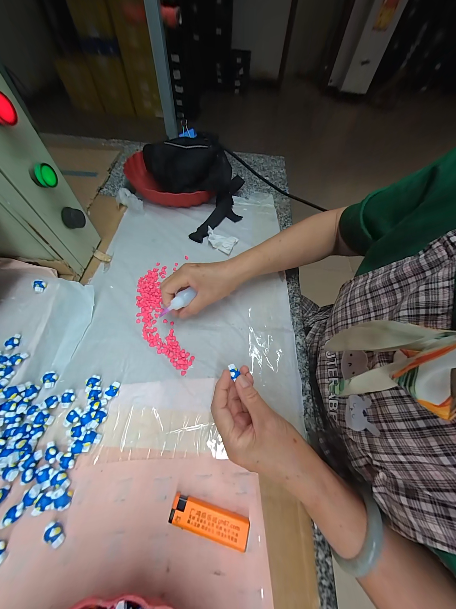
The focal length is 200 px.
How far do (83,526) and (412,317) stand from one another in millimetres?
383

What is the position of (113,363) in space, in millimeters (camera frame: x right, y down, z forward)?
(-167, 86, 287)

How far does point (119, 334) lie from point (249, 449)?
244mm

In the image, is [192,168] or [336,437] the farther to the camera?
[192,168]

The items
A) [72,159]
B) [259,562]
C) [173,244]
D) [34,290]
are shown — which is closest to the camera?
[259,562]

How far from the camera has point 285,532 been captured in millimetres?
210

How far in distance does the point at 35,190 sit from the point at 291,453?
0.44 metres

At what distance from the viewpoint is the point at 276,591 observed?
18.6 cm

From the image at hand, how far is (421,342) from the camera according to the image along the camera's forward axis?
6.27 inches

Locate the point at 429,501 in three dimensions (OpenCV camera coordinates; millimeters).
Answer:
(148, 144, 145)

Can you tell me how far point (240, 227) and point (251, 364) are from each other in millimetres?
312

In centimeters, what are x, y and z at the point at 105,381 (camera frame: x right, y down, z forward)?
(-17.1, 10.7, 27.5)

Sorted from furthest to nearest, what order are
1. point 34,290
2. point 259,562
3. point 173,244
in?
point 173,244
point 34,290
point 259,562

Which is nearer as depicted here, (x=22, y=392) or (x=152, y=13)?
(x=22, y=392)

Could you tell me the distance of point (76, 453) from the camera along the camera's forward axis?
228 mm

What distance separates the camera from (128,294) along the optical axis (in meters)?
0.35

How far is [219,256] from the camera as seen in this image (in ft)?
1.33

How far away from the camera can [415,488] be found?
0.493ft

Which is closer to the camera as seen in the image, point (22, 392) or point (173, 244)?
point (22, 392)

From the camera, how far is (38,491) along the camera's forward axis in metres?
0.21

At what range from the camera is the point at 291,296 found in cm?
37.4

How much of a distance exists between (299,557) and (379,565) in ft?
0.25

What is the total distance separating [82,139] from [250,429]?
101.6 centimetres
